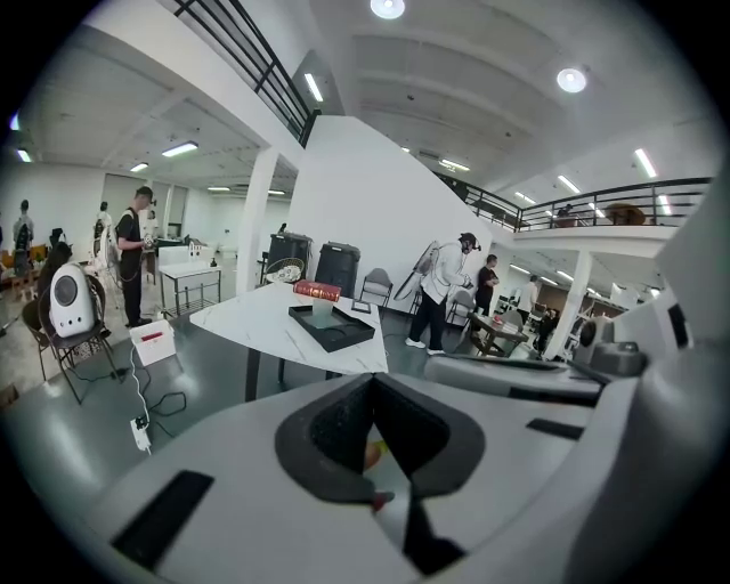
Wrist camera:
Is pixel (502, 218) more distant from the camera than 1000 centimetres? no
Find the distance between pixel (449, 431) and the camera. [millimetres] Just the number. 53
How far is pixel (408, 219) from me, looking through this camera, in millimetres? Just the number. 2901
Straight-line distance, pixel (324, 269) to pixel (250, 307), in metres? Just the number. 1.843
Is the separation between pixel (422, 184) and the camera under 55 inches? no
